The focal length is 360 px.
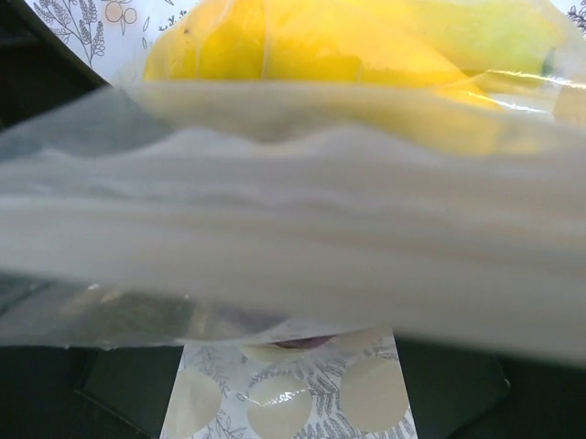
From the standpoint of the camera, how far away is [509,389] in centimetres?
6.2

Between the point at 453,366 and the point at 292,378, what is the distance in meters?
0.114

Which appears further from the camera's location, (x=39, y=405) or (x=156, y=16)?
(x=156, y=16)

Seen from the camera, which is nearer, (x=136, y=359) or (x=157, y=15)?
(x=136, y=359)

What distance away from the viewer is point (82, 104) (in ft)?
0.340

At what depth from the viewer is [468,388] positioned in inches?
3.02

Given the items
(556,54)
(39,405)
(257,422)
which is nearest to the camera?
(39,405)

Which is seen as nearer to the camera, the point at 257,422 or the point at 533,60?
the point at 533,60

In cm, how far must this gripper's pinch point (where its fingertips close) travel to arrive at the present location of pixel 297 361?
6.0

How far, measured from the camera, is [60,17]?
0.673 feet

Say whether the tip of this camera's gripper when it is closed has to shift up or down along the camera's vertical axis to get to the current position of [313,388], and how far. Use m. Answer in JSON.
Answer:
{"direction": "down", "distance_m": 0.064}

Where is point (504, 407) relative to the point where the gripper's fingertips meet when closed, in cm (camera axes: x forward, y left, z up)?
(-8.5, -3.9, -1.4)

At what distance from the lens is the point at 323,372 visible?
179 millimetres

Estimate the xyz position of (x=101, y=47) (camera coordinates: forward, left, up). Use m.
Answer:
(0.200, 0.108, 0.099)

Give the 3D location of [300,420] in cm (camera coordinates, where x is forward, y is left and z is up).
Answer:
(18.2, -0.4, -10.0)

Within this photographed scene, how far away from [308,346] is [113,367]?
115mm

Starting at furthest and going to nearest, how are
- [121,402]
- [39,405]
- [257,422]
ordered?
[257,422], [121,402], [39,405]

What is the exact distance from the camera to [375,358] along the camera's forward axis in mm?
173

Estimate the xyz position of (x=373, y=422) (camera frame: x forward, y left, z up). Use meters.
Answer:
(0.174, -0.039, -0.097)

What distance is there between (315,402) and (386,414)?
3.5 centimetres

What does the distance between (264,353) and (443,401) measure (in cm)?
11.1

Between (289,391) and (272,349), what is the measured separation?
2.3cm

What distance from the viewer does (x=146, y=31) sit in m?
0.193

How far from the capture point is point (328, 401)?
179 millimetres

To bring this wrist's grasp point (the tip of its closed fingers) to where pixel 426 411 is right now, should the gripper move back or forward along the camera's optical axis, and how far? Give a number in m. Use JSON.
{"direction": "back", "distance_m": 0.048}

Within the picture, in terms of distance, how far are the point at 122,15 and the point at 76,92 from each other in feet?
0.420

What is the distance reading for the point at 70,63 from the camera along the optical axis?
9.3cm
